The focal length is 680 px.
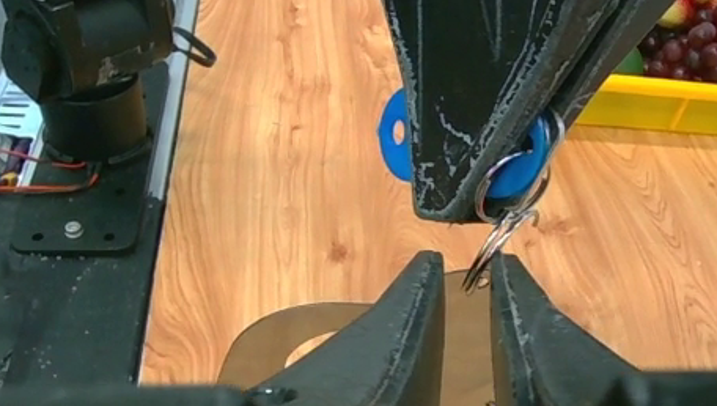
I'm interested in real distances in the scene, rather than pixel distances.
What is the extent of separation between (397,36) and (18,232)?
0.389 m

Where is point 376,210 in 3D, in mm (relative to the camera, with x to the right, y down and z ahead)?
(16, 5, 508)

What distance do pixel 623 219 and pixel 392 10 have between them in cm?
44.4

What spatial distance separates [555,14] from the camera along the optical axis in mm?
106

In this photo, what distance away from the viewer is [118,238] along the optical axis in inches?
18.08

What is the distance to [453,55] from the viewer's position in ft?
0.428

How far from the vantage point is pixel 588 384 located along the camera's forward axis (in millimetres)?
74

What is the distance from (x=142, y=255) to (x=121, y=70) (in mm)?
117

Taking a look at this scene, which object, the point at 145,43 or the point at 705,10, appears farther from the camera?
the point at 705,10

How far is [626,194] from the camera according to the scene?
0.543 meters

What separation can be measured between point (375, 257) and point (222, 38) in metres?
0.279

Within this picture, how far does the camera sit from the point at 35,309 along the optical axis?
425 millimetres

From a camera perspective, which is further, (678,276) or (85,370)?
(678,276)

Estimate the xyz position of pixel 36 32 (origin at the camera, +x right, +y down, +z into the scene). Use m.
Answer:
(-0.174, -0.094, 0.403)

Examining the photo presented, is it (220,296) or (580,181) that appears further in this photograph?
(580,181)

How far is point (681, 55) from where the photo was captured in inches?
22.77

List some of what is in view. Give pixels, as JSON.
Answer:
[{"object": "keyring", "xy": [492, 246]}]

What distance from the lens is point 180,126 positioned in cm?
55.0
